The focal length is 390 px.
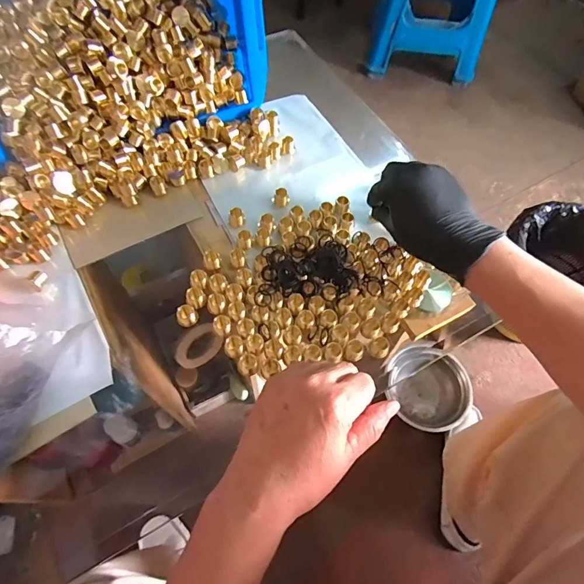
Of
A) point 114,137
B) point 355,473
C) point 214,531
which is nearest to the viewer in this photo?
point 214,531

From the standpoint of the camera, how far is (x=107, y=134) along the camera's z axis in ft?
1.585

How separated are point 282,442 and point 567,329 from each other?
260 mm

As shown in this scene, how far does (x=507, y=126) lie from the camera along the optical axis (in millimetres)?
1250

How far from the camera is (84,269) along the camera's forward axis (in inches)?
17.54

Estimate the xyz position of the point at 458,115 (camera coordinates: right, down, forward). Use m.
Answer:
(0.542, -0.576, 1.276)

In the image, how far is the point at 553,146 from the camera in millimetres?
1231

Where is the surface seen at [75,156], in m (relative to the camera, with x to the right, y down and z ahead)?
(-0.264, -0.165, 0.477)

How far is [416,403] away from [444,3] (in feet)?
4.980

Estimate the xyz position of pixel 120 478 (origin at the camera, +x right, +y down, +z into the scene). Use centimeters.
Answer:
(-35.3, 38.4, 80.5)

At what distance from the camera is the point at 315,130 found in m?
0.568

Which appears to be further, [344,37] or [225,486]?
[344,37]

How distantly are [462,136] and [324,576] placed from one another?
1.230m

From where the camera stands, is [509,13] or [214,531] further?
[509,13]

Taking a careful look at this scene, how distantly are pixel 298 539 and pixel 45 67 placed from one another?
0.815 meters

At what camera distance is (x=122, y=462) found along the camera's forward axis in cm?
76.1

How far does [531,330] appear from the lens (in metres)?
0.353

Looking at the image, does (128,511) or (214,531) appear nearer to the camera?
(214,531)

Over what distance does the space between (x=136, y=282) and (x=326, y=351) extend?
0.578 metres

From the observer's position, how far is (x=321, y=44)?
1664 mm

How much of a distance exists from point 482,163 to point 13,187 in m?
1.216

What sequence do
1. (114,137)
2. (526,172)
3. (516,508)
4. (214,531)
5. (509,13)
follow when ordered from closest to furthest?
(214,531), (516,508), (114,137), (526,172), (509,13)

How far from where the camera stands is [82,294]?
43.1cm
